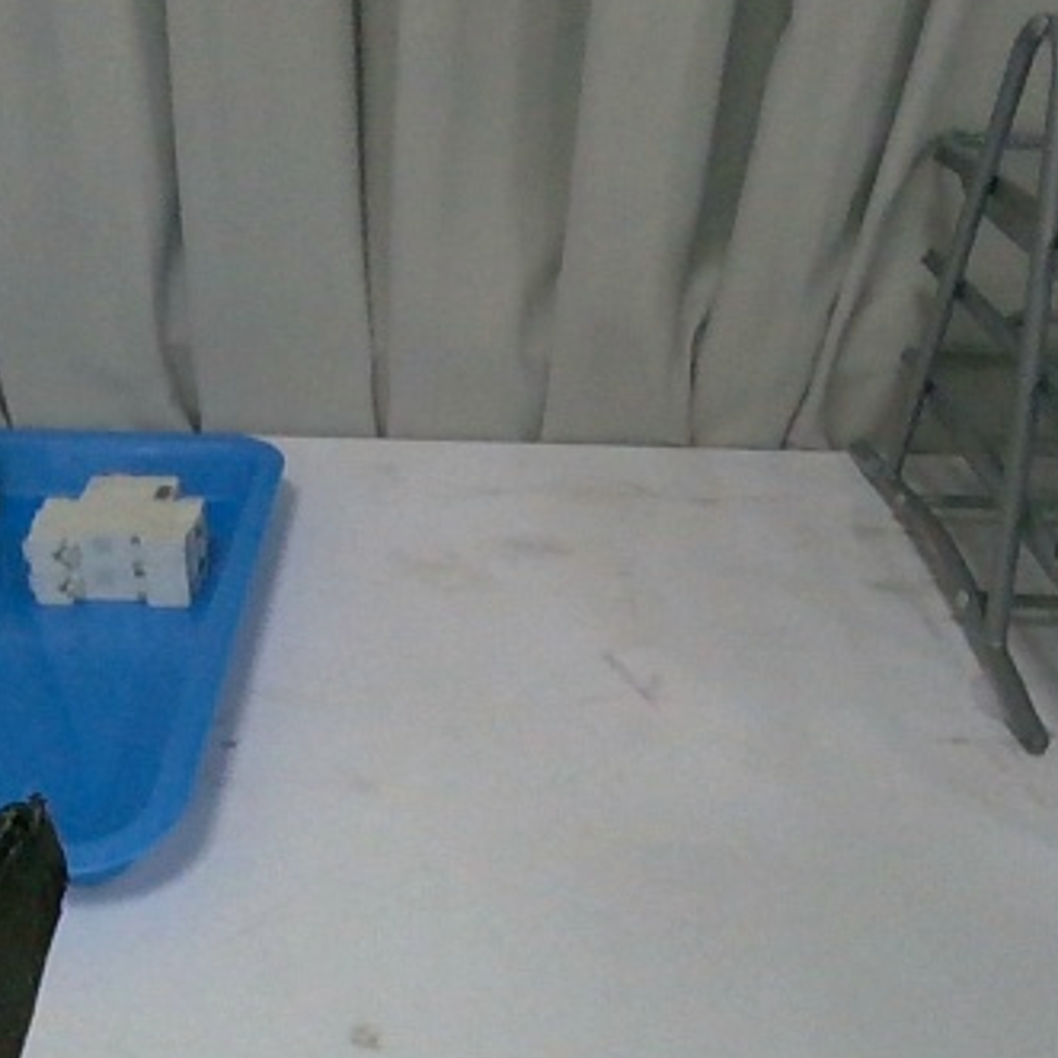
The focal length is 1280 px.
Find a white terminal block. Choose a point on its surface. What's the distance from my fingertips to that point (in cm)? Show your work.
Where the fingertips would meet: at (551, 814), depth: about 10.2 cm
White terminal block: at (126, 541), depth: about 59.1 cm
Ahead = object depth - fingertip depth = 59.1 - 10.2 = 48.9 cm
Right of the fingertips: about -15.4 cm
Down from the fingertips: about -2.3 cm
Straight-line distance = sqrt(ahead^2 + right^2 + down^2) = sqrt(48.9^2 + (-15.4)^2 + (-2.3)^2) = 51.3 cm
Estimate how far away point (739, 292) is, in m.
0.69
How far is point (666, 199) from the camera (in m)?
0.66
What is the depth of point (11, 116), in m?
0.65
